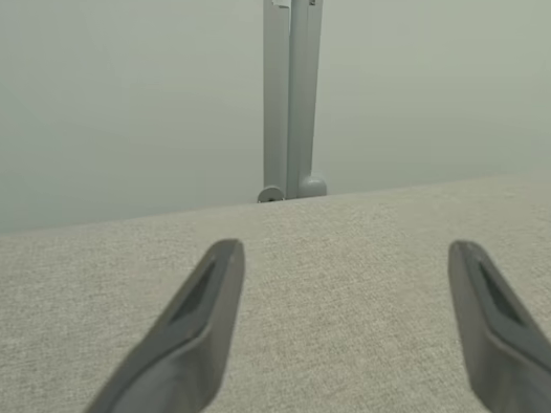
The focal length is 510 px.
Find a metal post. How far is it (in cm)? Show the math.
Pixel: (279, 24)
Opposite edges: (263, 35), (320, 35)
Span in the image = 320 - 263 = 57 px
Physical span ≈ 6.5 cm
Distance = focal length * physical span / span in the image = 510 * 6.5 / 57 = 58.2 cm
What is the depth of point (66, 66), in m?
0.491
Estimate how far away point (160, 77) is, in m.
0.530
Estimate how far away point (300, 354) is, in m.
0.237
